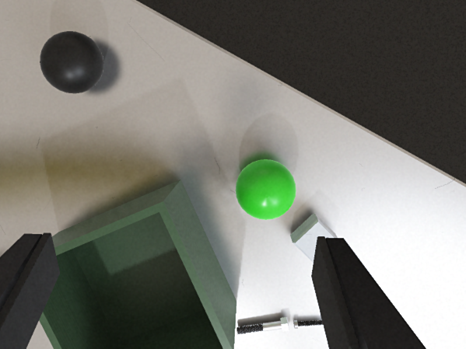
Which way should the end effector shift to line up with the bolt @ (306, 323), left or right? right
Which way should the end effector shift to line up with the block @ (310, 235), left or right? right
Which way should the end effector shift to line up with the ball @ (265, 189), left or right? right
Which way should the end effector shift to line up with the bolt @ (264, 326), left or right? right
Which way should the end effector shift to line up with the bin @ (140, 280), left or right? left
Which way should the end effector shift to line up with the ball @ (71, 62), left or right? left
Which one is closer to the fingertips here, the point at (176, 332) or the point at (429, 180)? the point at (176, 332)
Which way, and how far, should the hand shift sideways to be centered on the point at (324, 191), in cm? right: 8.4 centimetres
